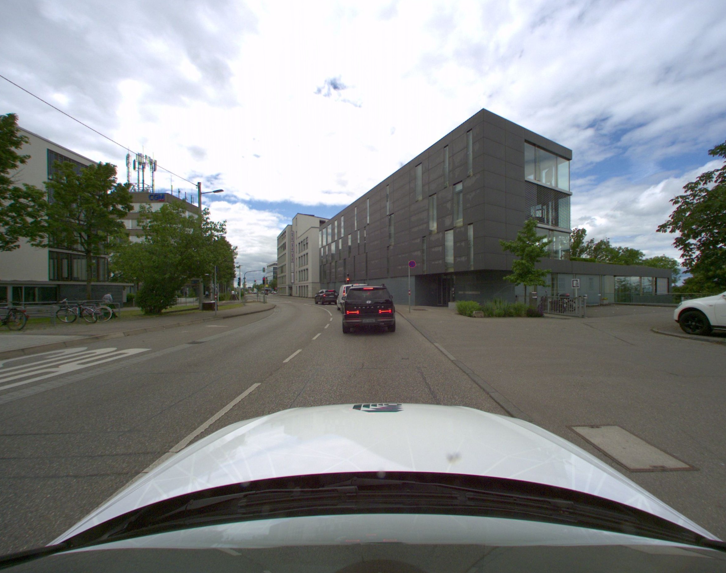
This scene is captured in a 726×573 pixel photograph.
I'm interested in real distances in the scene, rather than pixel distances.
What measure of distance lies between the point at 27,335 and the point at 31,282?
18229 mm

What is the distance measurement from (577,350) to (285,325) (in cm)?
1114

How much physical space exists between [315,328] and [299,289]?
63.2m

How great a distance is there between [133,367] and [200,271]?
12741 mm

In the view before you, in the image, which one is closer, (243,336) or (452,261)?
(243,336)

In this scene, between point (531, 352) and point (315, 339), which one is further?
point (315, 339)

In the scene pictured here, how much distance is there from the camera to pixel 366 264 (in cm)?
3660

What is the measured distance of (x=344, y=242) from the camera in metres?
43.7

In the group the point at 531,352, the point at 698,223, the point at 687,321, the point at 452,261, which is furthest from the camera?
the point at 452,261

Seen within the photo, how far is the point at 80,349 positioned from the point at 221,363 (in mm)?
5131

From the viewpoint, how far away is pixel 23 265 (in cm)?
2316

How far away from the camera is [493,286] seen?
2262 cm

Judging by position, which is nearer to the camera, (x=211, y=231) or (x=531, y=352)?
(x=531, y=352)

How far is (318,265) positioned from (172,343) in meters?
53.3

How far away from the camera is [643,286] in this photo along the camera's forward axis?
1278 inches

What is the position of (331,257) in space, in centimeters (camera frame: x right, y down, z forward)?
(-518, -467, 4981)

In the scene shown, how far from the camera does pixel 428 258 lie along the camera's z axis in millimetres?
24700

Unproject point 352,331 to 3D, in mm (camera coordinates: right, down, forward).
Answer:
(-358, 1646, 11042)

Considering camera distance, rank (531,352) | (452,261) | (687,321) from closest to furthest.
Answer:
1. (531,352)
2. (687,321)
3. (452,261)

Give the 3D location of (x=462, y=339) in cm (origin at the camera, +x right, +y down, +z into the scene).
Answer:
(297, 154, 874)

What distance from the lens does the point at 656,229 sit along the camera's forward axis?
12.8 meters

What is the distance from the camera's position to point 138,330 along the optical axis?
11.6 meters

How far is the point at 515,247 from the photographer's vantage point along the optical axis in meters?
16.7
